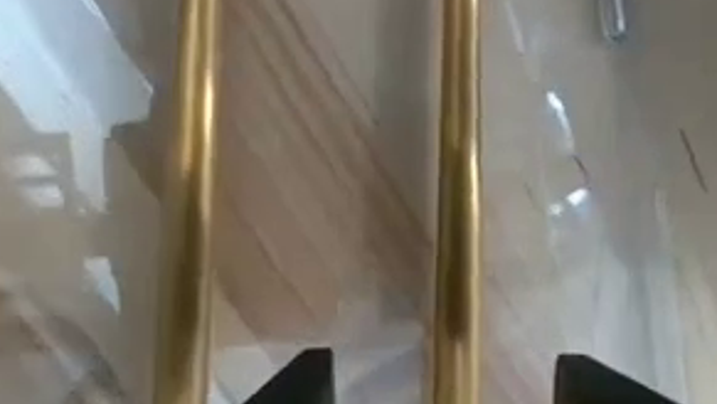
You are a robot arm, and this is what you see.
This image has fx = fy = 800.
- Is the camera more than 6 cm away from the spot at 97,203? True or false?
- True.
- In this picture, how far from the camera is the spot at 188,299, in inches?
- Approximately 5.0 in.
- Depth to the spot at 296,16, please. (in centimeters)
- Approximately 12.2 cm.
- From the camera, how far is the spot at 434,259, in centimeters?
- Approximately 13.3 cm.
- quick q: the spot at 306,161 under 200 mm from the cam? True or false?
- True.
